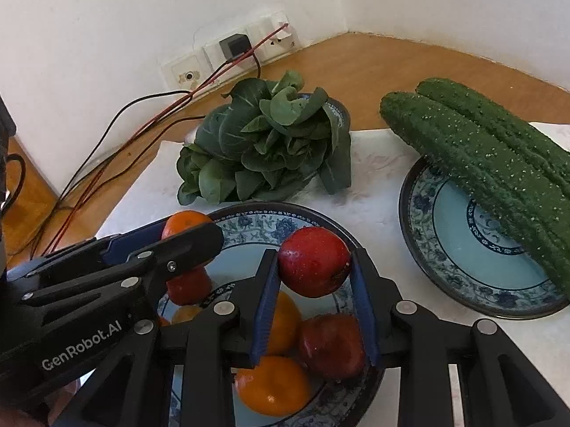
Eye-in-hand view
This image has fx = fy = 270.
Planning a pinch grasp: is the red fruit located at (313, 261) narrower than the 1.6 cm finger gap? No.
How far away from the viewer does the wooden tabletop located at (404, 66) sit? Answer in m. 0.362 m.
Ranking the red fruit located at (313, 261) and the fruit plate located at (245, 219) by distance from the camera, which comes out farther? The fruit plate.
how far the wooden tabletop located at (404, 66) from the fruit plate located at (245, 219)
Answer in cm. 32.2 cm.
